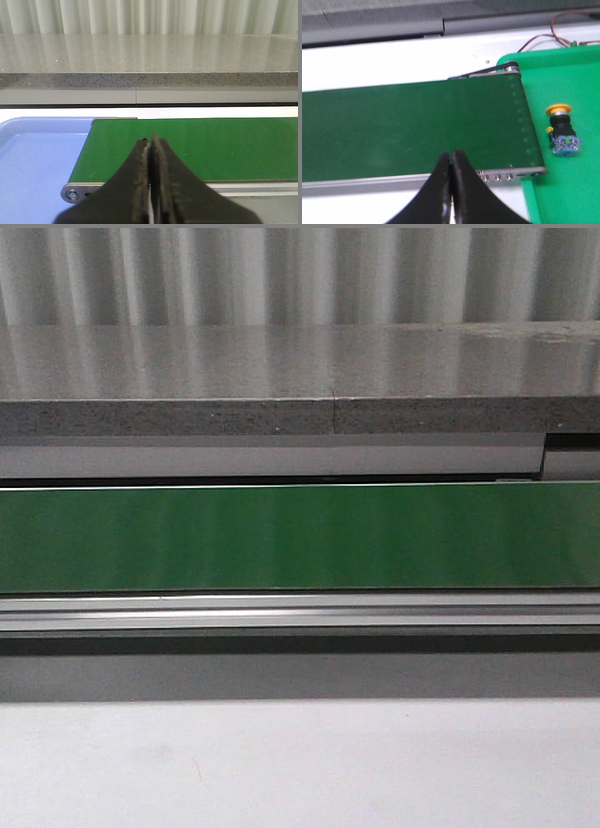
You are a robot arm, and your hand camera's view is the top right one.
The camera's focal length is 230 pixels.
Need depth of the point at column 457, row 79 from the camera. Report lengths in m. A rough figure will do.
About 0.32 meters

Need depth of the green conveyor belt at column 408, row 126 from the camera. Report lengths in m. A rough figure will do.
About 0.29 meters

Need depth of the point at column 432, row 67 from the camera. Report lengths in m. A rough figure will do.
About 0.42 meters

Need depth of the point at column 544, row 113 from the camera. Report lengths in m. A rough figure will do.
About 0.35 meters

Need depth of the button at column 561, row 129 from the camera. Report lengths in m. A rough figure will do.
About 0.31 meters

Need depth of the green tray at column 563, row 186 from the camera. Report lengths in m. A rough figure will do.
About 0.30 meters

